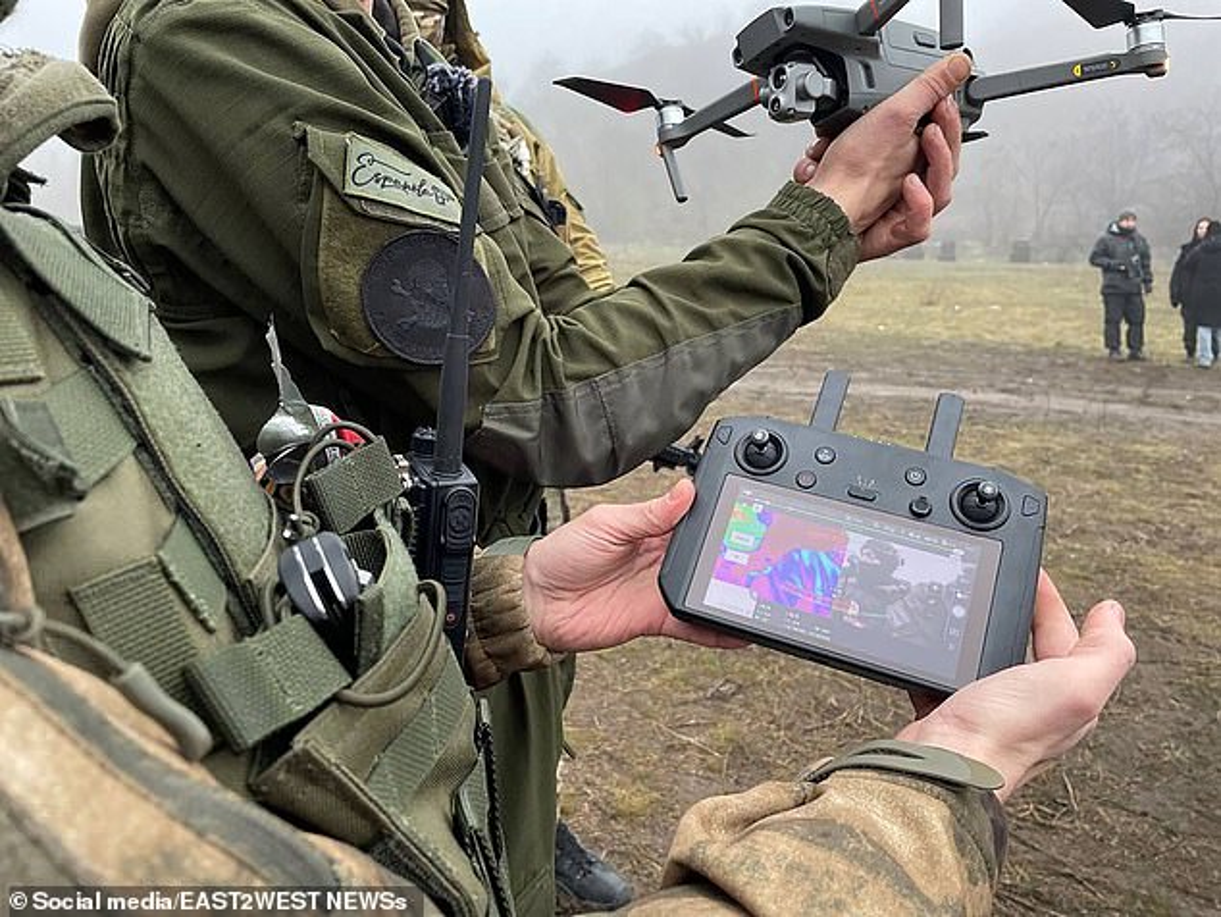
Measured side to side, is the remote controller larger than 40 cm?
No.
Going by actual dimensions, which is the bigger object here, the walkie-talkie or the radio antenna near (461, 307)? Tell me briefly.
Larger one: the walkie-talkie.
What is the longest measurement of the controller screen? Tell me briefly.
Roughly 15.1 cm.
